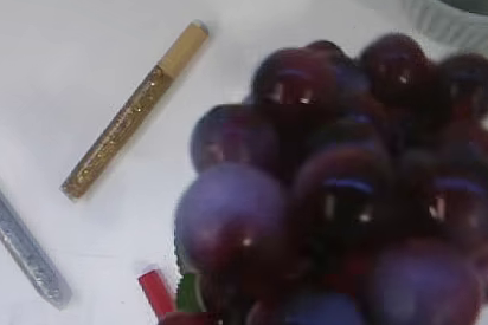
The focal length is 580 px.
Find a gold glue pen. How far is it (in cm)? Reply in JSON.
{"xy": [177, 59], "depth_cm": 34.2}
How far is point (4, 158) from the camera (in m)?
0.376
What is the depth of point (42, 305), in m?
0.377
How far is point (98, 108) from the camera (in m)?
0.363
